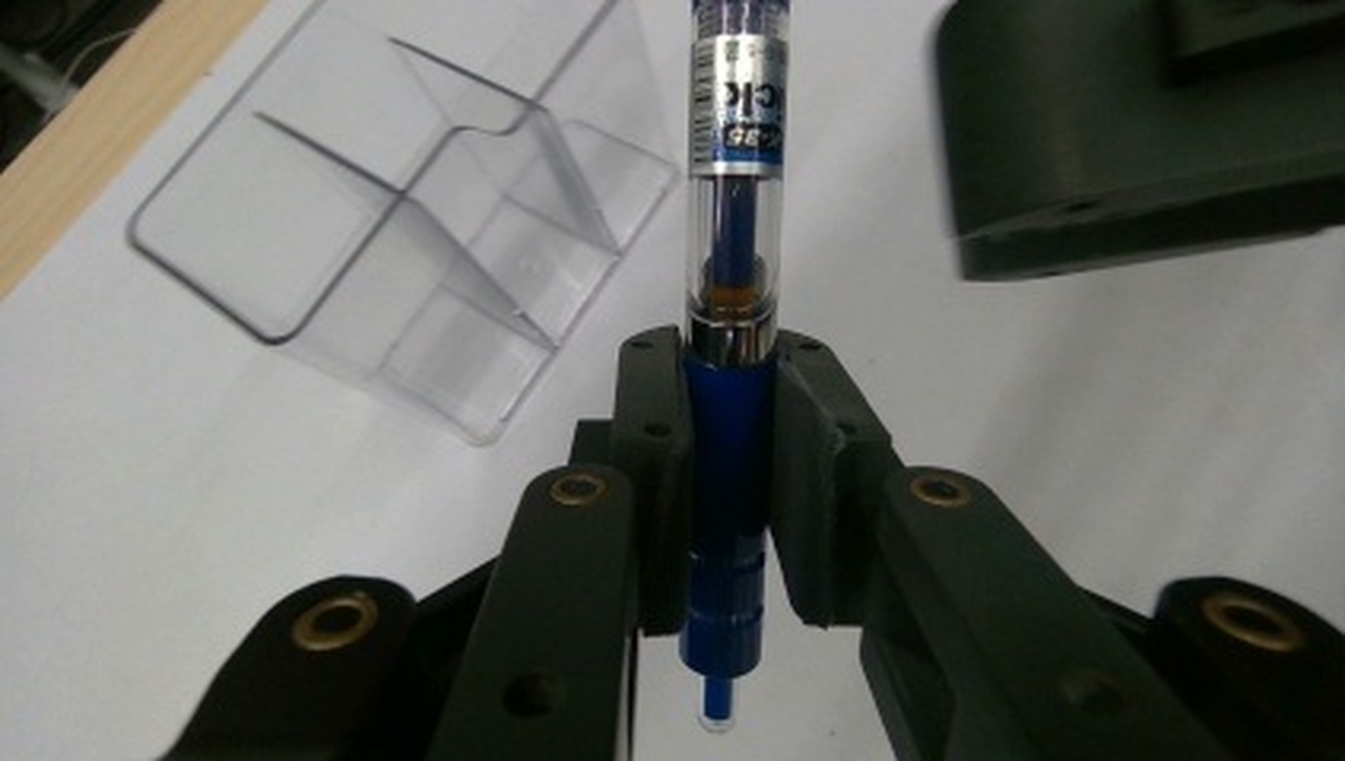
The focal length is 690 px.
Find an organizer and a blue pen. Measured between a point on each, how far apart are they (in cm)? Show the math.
Organizer: pixel (398, 214), depth ≈ 14.9 cm
Blue pen: pixel (740, 39), depth ≈ 9.1 cm
Difference in the image plane ≈ 6.9 cm
Depth difference = 14.9 - 9.1 = 5.8 cm
Distance = sqrt(difference in the image plane^2 + depth difference^2) = sqrt(6.9^2 + 5.8^2) = 9.0 cm
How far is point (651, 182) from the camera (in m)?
0.245
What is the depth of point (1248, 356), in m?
0.203
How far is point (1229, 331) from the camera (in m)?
0.206
